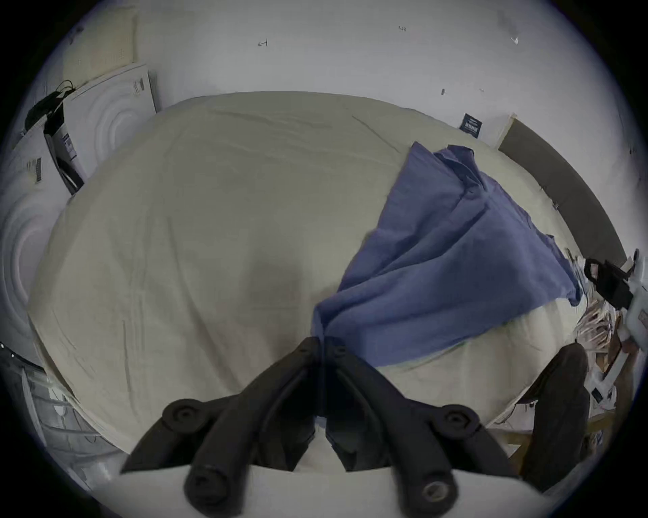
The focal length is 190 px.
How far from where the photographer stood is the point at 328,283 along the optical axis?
15.6 cm

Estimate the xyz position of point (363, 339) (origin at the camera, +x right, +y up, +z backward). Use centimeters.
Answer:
(2.7, -5.5, -12.5)

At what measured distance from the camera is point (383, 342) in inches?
4.97

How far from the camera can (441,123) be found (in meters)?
0.689

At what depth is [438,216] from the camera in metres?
0.217

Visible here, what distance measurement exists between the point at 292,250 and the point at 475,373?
0.209m

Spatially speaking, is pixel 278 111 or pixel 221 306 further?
pixel 278 111

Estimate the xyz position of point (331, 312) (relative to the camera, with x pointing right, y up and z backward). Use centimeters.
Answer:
(0.5, -3.8, -13.4)

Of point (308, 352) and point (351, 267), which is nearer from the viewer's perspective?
point (308, 352)

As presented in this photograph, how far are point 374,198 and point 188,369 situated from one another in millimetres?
252

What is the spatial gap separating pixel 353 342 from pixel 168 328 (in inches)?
5.78

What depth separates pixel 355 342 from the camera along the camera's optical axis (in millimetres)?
122

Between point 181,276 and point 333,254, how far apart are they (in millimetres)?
142

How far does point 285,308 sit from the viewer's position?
0.141 m

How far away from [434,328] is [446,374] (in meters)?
0.044

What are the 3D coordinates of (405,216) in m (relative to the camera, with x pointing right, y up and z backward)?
(0.095, 0.051, -0.209)

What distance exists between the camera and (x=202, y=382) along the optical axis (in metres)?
0.100

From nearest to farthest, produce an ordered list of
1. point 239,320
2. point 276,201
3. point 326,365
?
point 326,365 → point 239,320 → point 276,201

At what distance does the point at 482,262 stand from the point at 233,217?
11.59 inches

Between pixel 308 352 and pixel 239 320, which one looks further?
pixel 239 320

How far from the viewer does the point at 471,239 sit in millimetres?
197

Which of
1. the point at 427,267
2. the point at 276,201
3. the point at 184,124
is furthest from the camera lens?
the point at 184,124

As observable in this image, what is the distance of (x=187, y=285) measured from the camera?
0.137m
